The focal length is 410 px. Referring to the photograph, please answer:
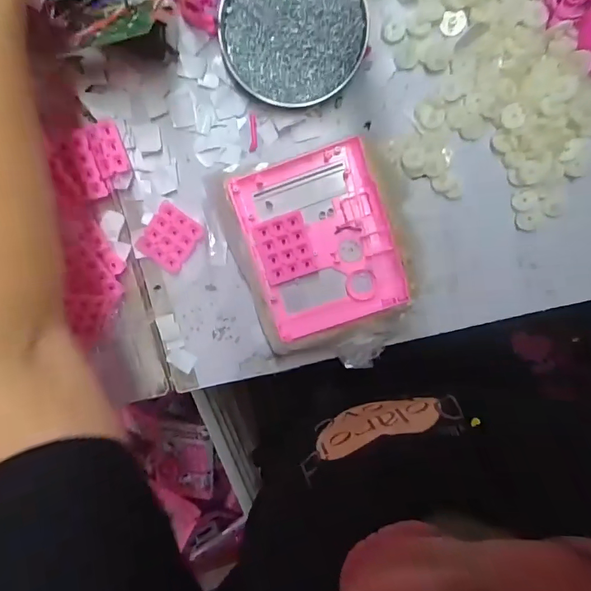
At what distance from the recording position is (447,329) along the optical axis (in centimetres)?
43.7

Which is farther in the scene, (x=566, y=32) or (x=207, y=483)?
(x=207, y=483)

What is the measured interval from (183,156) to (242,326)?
18.6cm

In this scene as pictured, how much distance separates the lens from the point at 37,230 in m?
0.262

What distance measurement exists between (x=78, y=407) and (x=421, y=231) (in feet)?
1.114

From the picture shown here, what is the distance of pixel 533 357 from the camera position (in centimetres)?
95.9

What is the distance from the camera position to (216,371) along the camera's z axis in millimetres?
460

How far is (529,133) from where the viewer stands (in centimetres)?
40.6

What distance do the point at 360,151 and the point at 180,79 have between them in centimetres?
19.5

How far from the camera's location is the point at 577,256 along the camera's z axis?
59.2 cm

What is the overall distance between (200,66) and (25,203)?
24.2cm

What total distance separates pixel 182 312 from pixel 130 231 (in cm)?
10.1

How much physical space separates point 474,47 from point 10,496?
0.502 metres

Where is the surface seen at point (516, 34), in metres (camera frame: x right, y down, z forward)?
(0.211, -0.248, 0.394)

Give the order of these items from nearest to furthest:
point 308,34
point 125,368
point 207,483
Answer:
point 308,34
point 125,368
point 207,483

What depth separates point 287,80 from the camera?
15.87 inches

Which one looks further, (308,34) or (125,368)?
(125,368)

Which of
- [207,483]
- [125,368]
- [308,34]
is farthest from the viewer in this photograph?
[207,483]

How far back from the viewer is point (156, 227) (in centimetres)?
42.8

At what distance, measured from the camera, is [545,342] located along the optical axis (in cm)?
95.0

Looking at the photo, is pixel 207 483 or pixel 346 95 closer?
pixel 346 95

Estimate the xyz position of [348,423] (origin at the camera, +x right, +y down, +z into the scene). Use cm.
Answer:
(4.4, 10.5, 33.8)

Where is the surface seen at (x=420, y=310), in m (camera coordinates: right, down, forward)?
(0.131, 0.016, 0.431)
